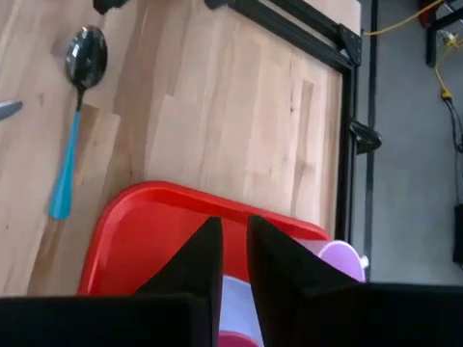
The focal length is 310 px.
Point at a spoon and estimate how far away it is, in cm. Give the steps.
Position in the image: (86, 56)
Opposite edges: (66, 217), (90, 26)
Span in the image = sqrt((90 - 66)**2 + (217 - 26)**2) = 193 px
Physical span ~ 19.6 cm
Distance from the camera = focal length * physical span / span in the image = 310 * 19.6 / 193 = 31.5 cm
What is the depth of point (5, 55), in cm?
30.5
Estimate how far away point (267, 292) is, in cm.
7.7
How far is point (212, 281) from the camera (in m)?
0.06
